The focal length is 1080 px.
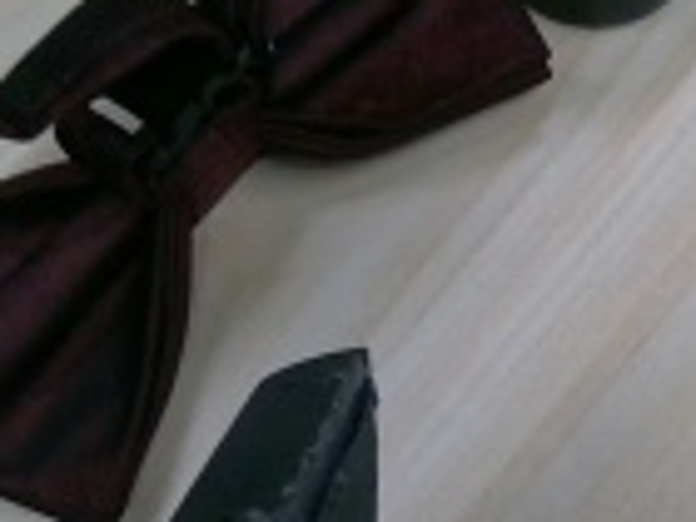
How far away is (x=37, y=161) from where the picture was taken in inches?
7.78

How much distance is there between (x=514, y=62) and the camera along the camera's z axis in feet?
0.604

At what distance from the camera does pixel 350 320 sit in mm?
179

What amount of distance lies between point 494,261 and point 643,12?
0.178 ft

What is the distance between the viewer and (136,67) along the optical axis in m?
0.152

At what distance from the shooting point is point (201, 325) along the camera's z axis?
182mm

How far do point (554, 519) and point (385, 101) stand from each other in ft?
0.243

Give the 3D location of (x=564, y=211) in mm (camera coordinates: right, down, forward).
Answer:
(37, -8, 182)

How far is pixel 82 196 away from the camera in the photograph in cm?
17.7

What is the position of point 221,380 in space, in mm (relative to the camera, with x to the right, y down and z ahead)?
(-20, 19, 178)

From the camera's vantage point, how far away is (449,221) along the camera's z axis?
184mm

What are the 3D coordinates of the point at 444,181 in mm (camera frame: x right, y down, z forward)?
(17, -13, 187)

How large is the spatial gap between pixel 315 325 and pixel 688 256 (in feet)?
0.207

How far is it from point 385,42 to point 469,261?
0.039 metres

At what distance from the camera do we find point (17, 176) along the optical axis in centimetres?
18.1

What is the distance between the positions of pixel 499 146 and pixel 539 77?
14 millimetres

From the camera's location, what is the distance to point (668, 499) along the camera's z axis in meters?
0.161
